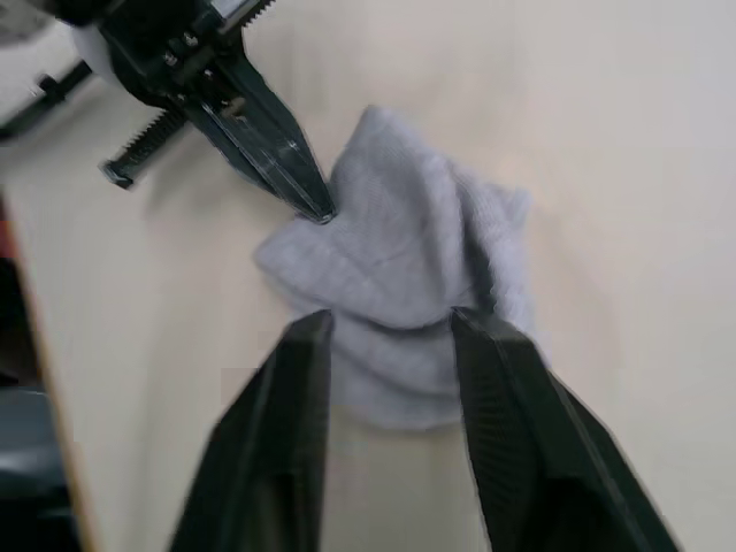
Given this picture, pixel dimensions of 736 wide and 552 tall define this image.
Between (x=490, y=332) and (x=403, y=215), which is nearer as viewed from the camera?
(x=490, y=332)

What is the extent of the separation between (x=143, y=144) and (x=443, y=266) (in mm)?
133

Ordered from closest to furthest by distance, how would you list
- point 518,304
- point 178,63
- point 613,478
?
point 613,478, point 518,304, point 178,63

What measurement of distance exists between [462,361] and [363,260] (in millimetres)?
62

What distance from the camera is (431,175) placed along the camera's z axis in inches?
5.31

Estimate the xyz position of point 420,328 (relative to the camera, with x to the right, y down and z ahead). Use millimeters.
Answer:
(14, 15, 122)

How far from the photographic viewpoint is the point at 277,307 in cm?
15.9

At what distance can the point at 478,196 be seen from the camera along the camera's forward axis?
0.128 m

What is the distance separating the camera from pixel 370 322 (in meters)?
0.134

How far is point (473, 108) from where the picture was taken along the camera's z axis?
176 millimetres

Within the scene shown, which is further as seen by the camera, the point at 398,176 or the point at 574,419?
the point at 398,176

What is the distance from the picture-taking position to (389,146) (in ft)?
0.480

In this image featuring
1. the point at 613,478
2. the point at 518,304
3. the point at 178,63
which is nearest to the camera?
the point at 613,478

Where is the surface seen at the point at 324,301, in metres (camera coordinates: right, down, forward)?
(-0.014, 0.009, 0.143)

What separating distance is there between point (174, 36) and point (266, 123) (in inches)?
1.55

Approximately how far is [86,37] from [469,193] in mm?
135

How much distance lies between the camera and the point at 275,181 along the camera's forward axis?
0.153m

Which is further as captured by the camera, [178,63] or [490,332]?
[178,63]

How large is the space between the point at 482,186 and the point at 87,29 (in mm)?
135

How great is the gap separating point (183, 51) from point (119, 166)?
0.186 feet

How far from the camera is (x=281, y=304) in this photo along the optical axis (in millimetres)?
159

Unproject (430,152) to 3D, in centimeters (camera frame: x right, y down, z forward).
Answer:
(2.0, -3.8, 14.1)

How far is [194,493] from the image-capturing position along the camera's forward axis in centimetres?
6.1
